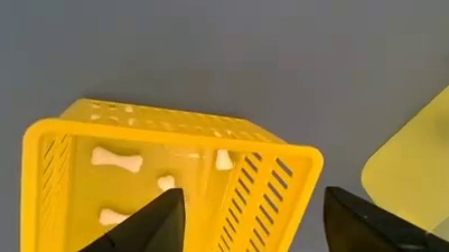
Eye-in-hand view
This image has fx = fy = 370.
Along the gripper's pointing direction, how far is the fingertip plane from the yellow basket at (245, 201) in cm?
8.0

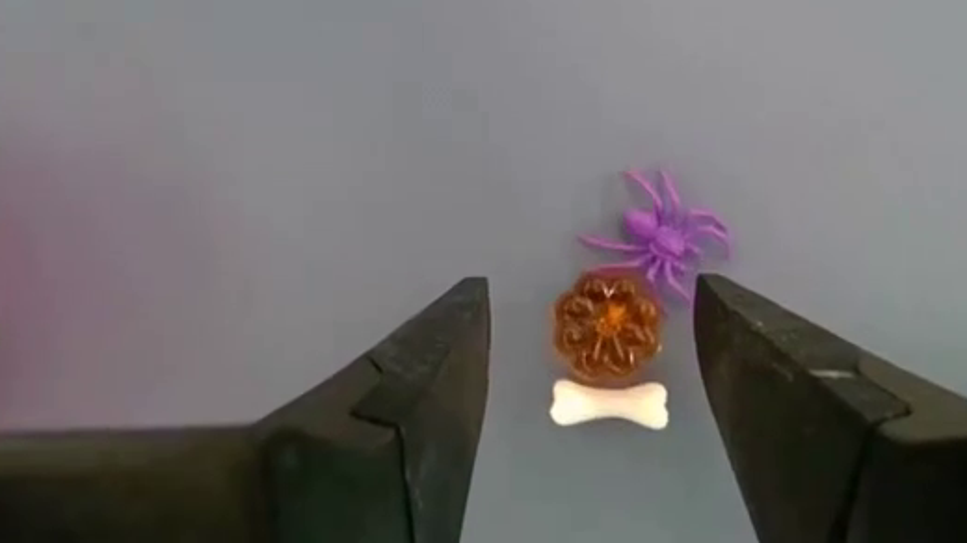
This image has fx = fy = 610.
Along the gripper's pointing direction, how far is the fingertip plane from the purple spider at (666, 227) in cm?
3.2

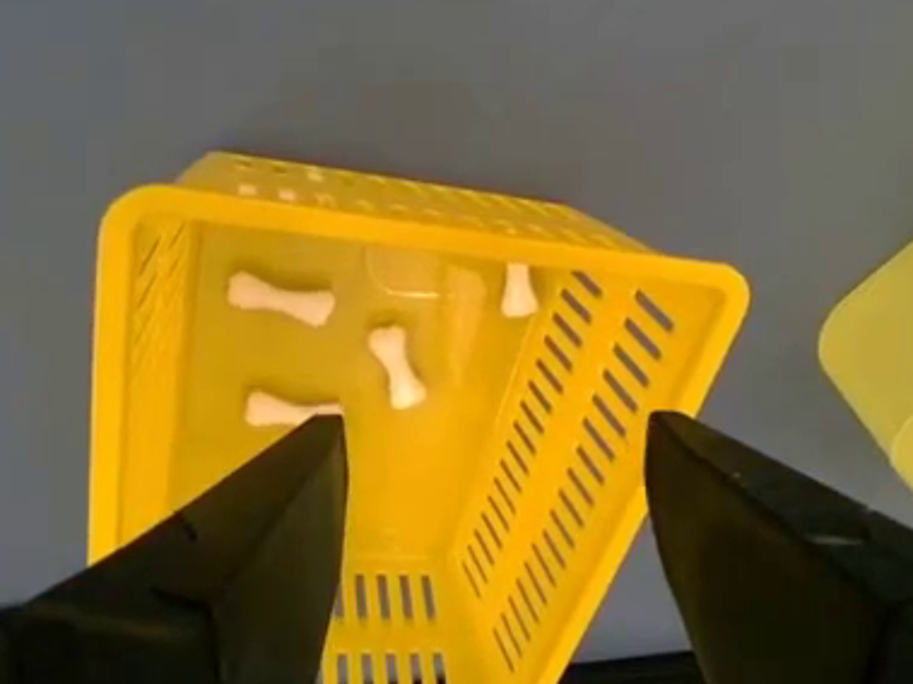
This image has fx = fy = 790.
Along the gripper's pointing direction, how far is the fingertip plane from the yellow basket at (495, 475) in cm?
9.9

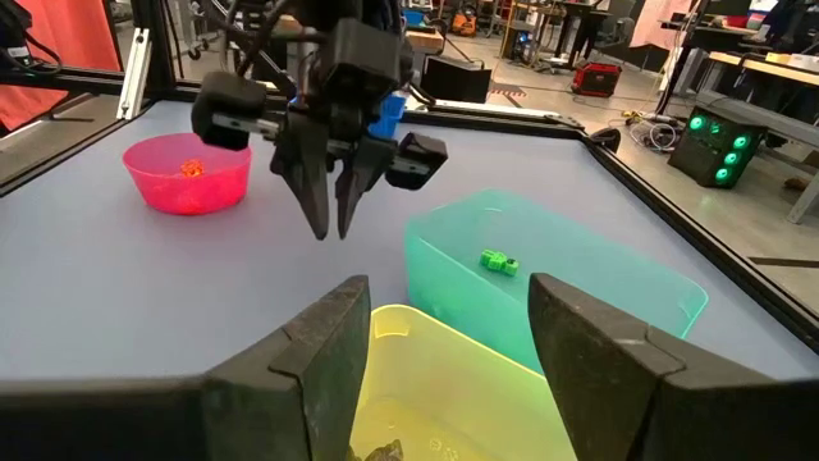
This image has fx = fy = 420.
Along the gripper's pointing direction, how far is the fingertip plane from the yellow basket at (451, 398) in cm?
8.9

